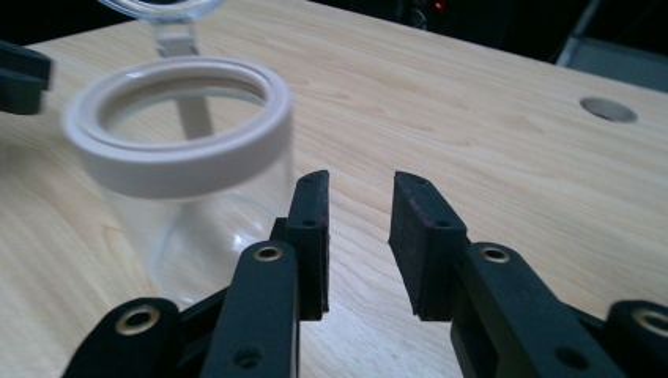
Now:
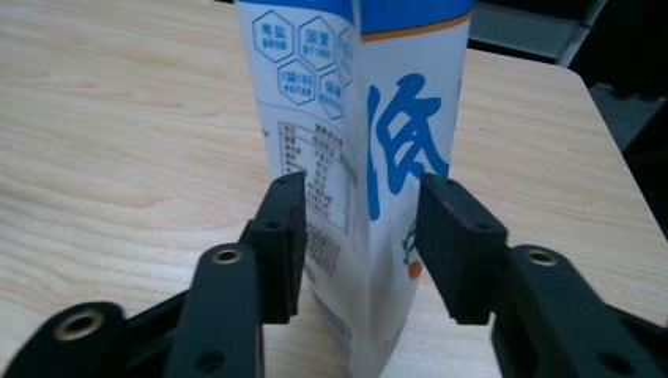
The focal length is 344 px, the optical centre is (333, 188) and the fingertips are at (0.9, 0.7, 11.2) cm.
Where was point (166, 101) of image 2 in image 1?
[415, 123]
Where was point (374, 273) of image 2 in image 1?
out of view
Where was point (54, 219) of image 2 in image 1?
[343, 219]
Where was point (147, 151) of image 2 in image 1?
[409, 169]
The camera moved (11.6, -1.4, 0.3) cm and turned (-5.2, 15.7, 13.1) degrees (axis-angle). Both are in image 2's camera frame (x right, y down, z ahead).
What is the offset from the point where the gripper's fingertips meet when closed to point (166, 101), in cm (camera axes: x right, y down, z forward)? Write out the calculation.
Same point in image 1: (415, 123)
Lens distortion: small
Without the rotation = (415, 123) rotated by (5.2, -15.7, -13.1) degrees = (300, 85)
Shift in x = 300 − 166 = 134 px
Pixels from centre = 300 − 333 = -33 px
Depth = (focal length × move right − pixels from centre × move ahead) ÷ shift = (344 × 11.6 − (-33) × 0.3) ÷ 134 = (3990.4 − (-9.9)) ÷ 134 = 4000.3 ÷ 134 = 29.9 cm
Right of the camera ≈ -14.7 cm
Down from the camera ≈ -7.6 cm
From the fingertips = (right, down, depth) − fingertips = (-14.7, -7.6, 29.9) − (0.9, 0.7, 11.2) = (-15.6, -8.3, 18.7) cm
If I closed now, would that point be between the fingertips? no
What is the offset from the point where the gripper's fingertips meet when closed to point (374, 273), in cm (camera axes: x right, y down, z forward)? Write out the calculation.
Same point in image 1: out of view, so can't triangulate
Depth ≈ 10.5 cm
Right of the camera = (x − centre x) × depth ÷ focal length = (374 − 333) × 10.5 ÷ 344 = 1.3 cm
Down from the camera = (y − centre y) × depth ÷ focal length = (273 − 188) × 10.5 ÷ 344 = 2.6 cm
From the fingertips = (right, down, depth) − fingertips = (1.3, 2.6, 10.5) − (0.9, 0.7, 11.2) = (0.4, 1.9, -0.7) cm
If I closed now, would that point be between the fingertips? maybe
